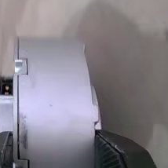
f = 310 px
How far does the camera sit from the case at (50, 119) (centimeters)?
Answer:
9.4 cm.
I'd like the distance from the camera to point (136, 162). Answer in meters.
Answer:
I'd say 0.076 m.
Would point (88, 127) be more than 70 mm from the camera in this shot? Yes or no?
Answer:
Yes.
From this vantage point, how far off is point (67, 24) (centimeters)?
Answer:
About 18.4 cm.
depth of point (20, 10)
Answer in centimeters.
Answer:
Maybe 24.3 cm.
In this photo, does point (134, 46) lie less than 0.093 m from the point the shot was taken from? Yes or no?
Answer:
No.
